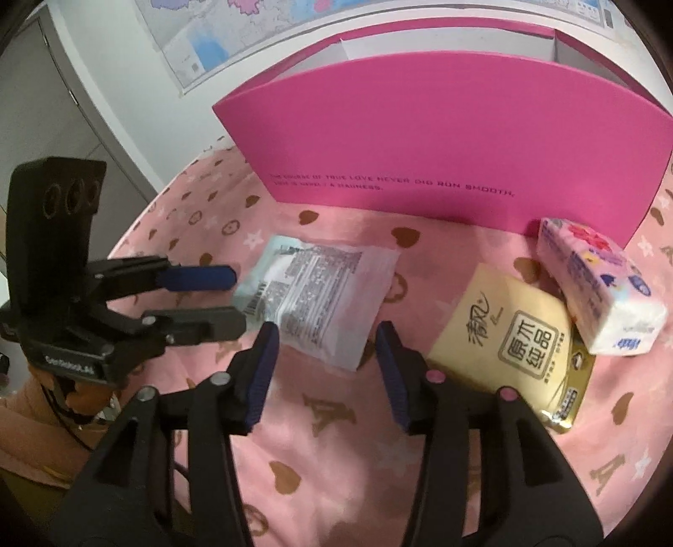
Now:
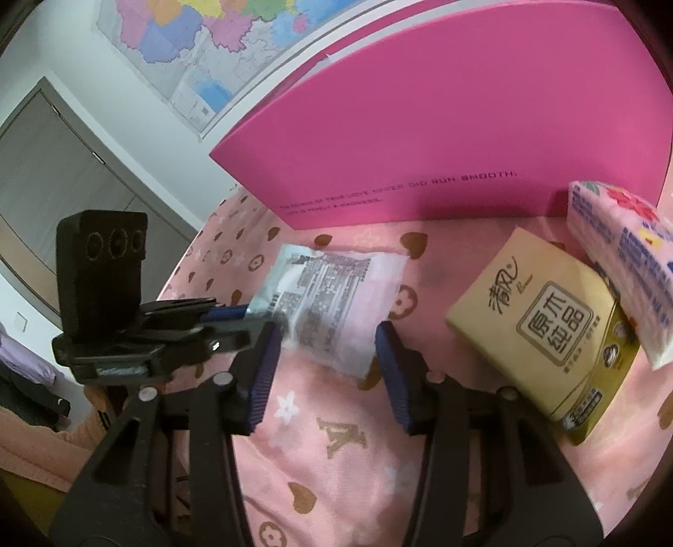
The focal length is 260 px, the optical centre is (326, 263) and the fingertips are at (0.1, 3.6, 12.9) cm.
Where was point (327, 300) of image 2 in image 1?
[317, 290]
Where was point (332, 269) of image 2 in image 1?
[323, 260]
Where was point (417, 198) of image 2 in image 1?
[417, 196]
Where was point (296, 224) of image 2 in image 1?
[282, 196]
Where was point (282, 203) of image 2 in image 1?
[275, 172]
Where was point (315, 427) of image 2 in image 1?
[299, 403]
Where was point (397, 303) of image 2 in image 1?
[388, 289]
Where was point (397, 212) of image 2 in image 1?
[392, 203]
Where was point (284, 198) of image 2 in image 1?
[278, 168]
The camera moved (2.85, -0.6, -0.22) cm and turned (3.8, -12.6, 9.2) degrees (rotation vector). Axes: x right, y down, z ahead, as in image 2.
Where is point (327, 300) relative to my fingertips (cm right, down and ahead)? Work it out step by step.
Match in image 1: (317, 290)
Lens distortion: small
With the camera's turn undone = (317, 290) rotated by (-3.8, 12.6, -9.2) degrees = (381, 305)
Disparity in x = 381 − 327 = 54 px
Pixels from centre = 381 − 326 = 55 px
Depth = (focal length × move right − pixels from centre × move ahead) ÷ disparity = (260 × 2.85 − 55 × (-0.22)) ÷ 54 = (741 − (-12.1)) ÷ 54 = 753.1 ÷ 54 = 13.9 cm
Right of the camera = (x − centre x) × depth ÷ focal length = (327 − 326) × 13.9 ÷ 260 = 0.1 cm
Down from the camera = (y − centre y) × depth ÷ focal length = (300 − 263) × 13.9 ÷ 260 = 2.0 cm
From the fingertips = (right, down, depth) − fingertips = (0.1, 2.0, 13.9) − (0.1, 3.6, 12.9) = (0.0, -1.6, 1.0) cm
Between the fingers? maybe
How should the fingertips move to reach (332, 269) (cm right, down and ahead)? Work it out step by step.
Match in image 1: (323, 260)
Lens distortion: small
With the camera's turn undone = (323, 260) rotated by (-3.8, 12.6, -9.2) degrees = (382, 273)
Disparity in x = 382 − 332 = 50 px
Pixels from centre = 382 − 326 = 56 px
Depth = (focal length × move right − pixels from centre × move ahead) ÷ disparity = (260 × 2.85 − 56 × (-0.22)) ÷ 50 = (741 − (-12.32)) ÷ 50 = 753.32 ÷ 50 = 15.1 cm
Right of the camera = (x − centre x) × depth ÷ focal length = (332 − 326) × 15.1 ÷ 260 = 0.3 cm
Down from the camera = (y − centre y) × depth ÷ focal length = (269 − 263) × 15.1 ÷ 260 = 0.3 cm
From the fingertips = (right, down, depth) − fingertips = (0.3, 0.3, 15.1) − (0.1, 3.6, 12.9) = (0.2, -3.3, 2.2) cm
Between the fingers? no
